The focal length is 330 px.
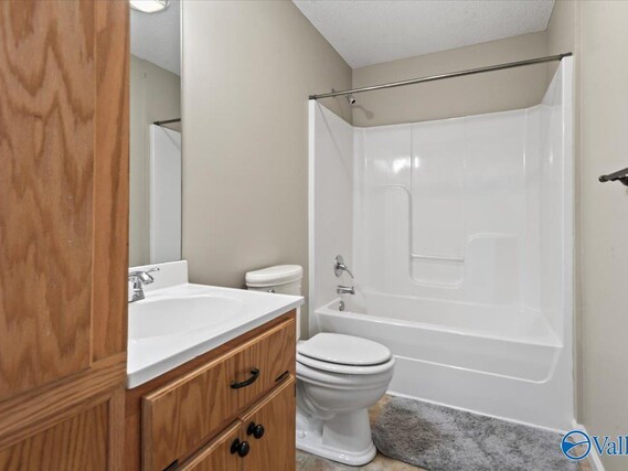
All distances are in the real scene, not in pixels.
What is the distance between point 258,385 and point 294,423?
28cm

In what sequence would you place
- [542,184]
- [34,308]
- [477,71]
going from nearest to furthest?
[34,308], [477,71], [542,184]

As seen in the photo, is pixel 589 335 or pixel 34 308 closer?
pixel 34 308

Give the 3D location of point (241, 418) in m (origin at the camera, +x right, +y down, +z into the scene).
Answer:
(-0.18, 0.45, 0.83)

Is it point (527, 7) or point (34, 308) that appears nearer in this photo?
point (34, 308)

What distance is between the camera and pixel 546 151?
7.09 ft

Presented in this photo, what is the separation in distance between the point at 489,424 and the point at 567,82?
6.06ft

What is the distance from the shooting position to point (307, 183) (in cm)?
228

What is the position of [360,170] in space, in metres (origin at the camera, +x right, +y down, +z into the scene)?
(0.42, -0.59, 3.01)

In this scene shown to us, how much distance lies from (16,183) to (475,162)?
9.14 feet

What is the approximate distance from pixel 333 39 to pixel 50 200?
8.46ft

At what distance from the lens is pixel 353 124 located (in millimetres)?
3042

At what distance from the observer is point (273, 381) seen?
3.14ft

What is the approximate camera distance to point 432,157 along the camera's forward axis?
2.75 meters

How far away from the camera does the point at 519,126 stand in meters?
2.45

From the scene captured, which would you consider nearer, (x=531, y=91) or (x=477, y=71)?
(x=477, y=71)

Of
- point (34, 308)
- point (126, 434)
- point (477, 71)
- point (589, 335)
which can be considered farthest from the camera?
point (477, 71)

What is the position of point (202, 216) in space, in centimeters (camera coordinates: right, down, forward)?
(-49, -8, 148)

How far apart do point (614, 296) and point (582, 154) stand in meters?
0.75

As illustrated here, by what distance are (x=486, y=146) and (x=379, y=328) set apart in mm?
1654

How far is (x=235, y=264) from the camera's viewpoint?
166 cm

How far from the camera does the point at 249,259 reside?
5.75ft

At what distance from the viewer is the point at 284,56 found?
6.69 feet
